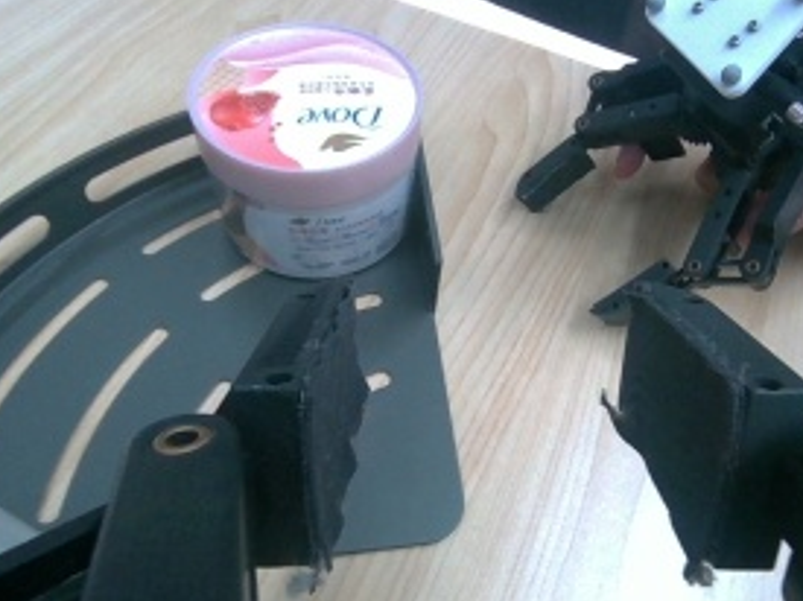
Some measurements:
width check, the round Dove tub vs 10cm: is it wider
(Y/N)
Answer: N
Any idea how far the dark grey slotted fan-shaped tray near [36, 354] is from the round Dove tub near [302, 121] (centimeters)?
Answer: 15cm
